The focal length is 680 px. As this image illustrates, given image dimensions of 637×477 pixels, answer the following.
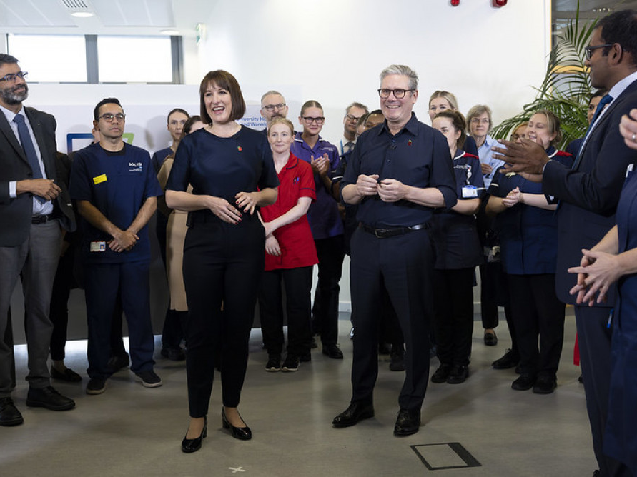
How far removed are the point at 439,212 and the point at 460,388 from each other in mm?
1062

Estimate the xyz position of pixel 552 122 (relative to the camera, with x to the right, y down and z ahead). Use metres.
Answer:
(1.36, -0.68, 3.96)

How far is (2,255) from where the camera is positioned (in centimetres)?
350

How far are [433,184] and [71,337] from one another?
10.1 feet

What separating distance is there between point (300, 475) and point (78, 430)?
130cm

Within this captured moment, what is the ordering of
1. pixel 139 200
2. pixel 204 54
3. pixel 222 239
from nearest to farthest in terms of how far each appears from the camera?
pixel 222 239, pixel 139 200, pixel 204 54

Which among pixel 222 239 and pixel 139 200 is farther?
pixel 139 200

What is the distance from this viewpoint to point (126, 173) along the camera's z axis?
4.15 m

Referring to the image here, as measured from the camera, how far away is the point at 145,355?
4224mm

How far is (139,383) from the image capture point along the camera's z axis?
4279 millimetres

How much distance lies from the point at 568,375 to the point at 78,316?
3.43 m

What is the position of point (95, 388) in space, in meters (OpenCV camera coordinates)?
(-1.33, 0.90, 4.05)

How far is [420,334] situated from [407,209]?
1.98 feet

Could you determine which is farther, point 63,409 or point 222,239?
point 63,409

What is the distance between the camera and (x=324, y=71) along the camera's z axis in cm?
666

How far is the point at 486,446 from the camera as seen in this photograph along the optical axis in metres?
3.08

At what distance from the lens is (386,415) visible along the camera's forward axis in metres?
3.53

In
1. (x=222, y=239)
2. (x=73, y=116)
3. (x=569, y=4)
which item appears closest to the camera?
(x=222, y=239)

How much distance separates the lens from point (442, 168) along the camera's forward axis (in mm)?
3259

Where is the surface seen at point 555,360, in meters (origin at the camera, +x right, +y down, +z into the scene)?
(1.39, 0.72, 4.00)

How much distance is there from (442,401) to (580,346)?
157cm

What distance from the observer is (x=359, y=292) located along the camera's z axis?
334 cm

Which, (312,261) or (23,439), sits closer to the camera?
(23,439)
